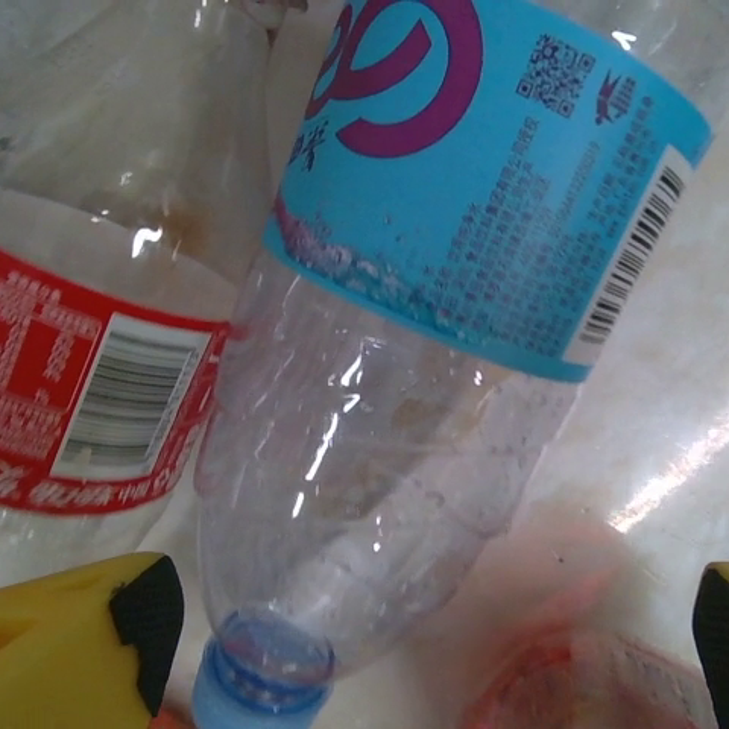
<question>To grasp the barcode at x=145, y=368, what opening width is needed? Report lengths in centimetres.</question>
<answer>Approximately 1.8 cm</answer>
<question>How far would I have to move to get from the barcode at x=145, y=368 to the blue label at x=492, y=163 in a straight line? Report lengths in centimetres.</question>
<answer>Approximately 7.3 cm</answer>
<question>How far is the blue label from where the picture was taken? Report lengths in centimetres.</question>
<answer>Approximately 8.3 cm</answer>
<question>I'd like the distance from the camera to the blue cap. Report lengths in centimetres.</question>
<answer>Approximately 13.6 cm</answer>
